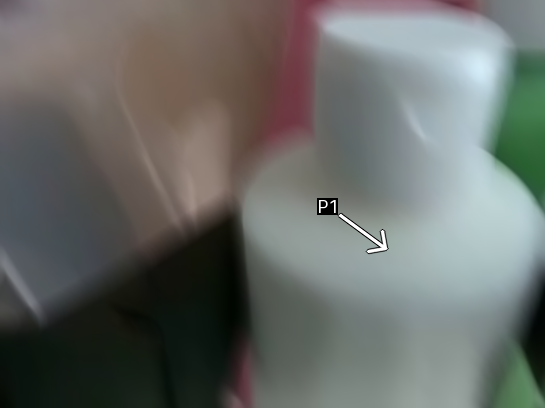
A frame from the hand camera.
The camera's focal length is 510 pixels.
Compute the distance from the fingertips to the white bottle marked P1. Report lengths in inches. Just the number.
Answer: 1.5
